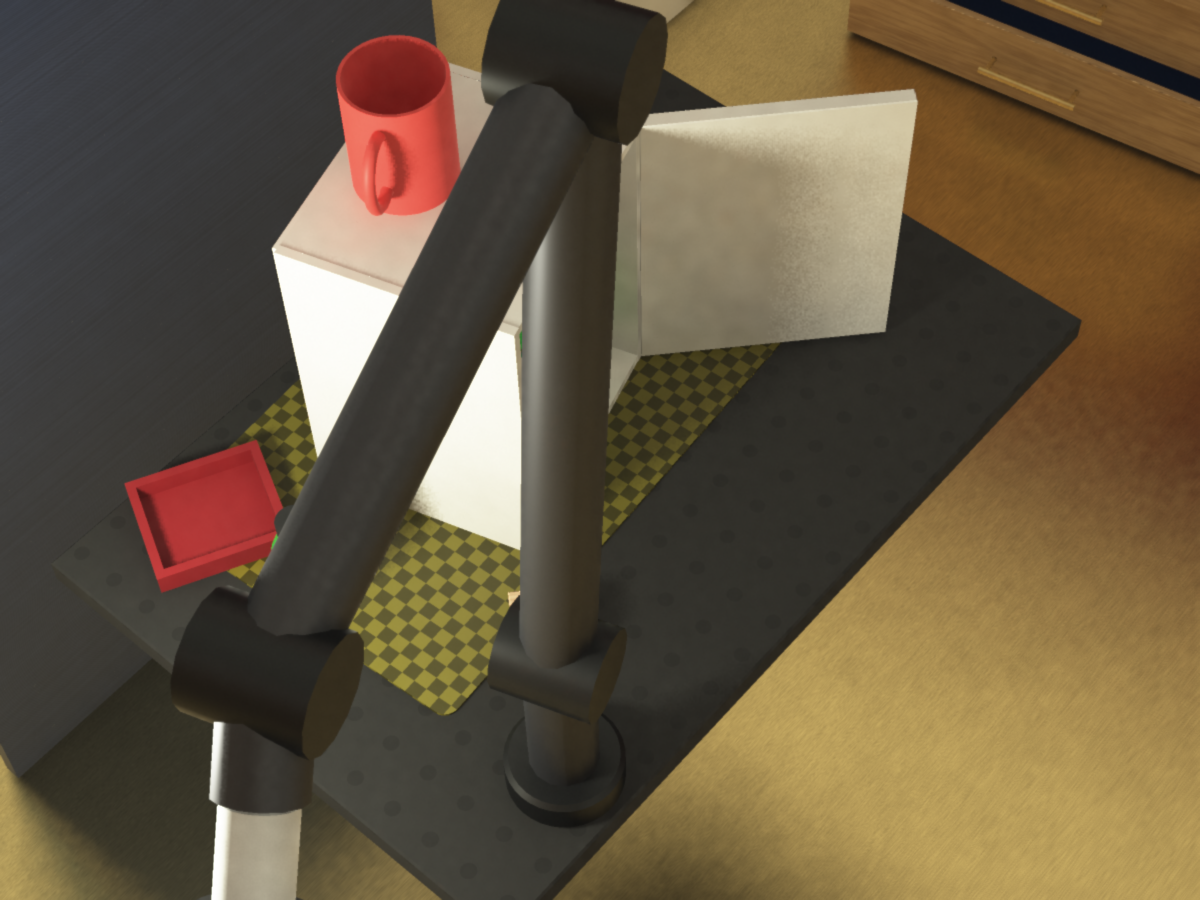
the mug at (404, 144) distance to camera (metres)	1.60
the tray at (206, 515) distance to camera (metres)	1.87
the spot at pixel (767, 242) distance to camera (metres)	1.85
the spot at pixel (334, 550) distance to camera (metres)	1.16
